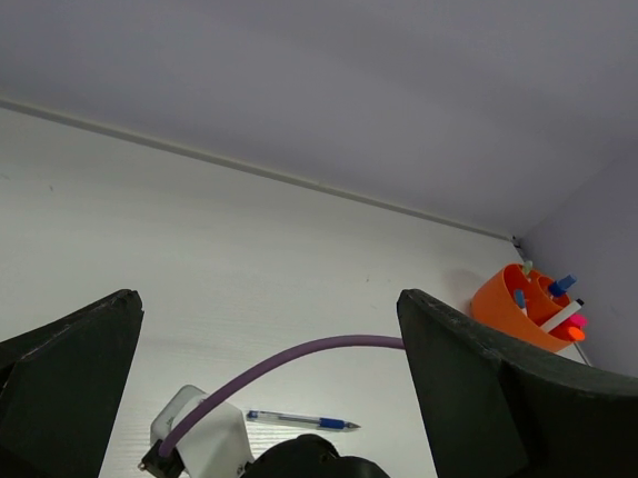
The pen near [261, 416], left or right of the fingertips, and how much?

Left 1.9 centimeters.

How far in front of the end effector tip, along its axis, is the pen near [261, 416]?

7.2 centimeters.

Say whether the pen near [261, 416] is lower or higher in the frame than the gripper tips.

Lower.

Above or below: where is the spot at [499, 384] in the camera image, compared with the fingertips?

Below.

